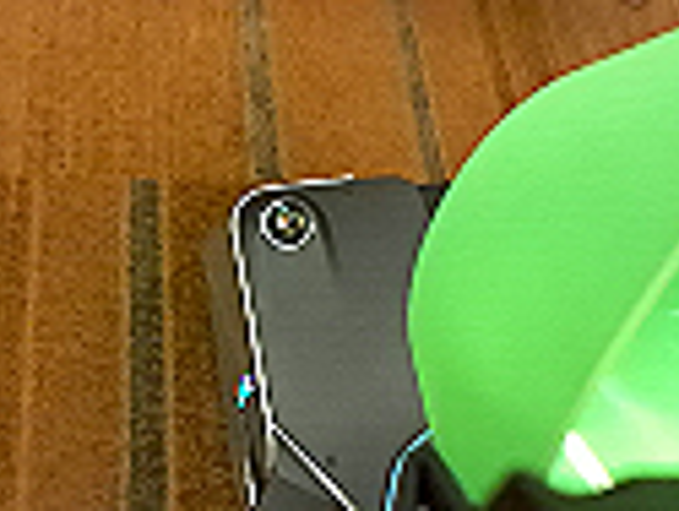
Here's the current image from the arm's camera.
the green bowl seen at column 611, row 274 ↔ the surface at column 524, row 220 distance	1.3 inches.
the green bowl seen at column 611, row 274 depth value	4.4 inches.
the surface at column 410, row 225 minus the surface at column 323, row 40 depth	-16.6 inches.
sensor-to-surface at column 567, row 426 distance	4.6 inches.
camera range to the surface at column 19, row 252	28.7 inches.
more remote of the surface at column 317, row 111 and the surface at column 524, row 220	The surface at column 317, row 111.
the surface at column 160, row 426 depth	27.8 inches.
